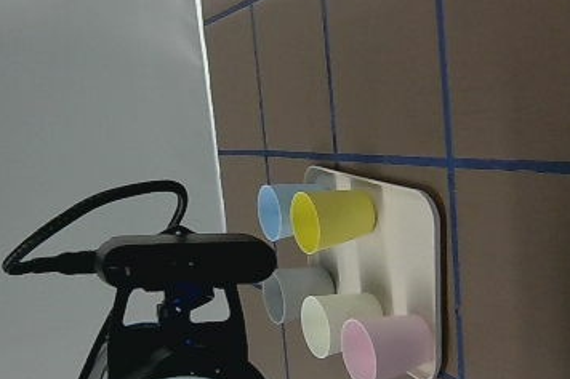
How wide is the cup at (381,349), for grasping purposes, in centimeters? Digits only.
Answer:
6.5
